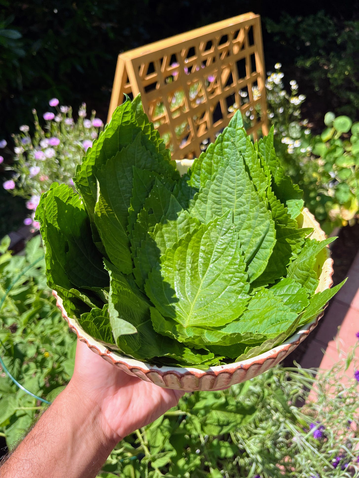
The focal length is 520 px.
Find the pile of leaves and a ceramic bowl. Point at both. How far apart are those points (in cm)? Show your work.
Pile of leaves: pixel (182, 247), depth: about 50.9 cm
Ceramic bowl: pixel (221, 371), depth: about 41.6 cm
Gap in the image plane: about 10.3 cm
Depth gap = 50.9 - 41.6 = 9.3 cm
Straight-line distance = sqrt(gap in the image plane^2 + depth gap^2) = sqrt(10.3^2 + 9.3^2) = 13.9 cm
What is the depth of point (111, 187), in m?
0.505
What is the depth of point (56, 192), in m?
0.476
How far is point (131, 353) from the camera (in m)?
0.431
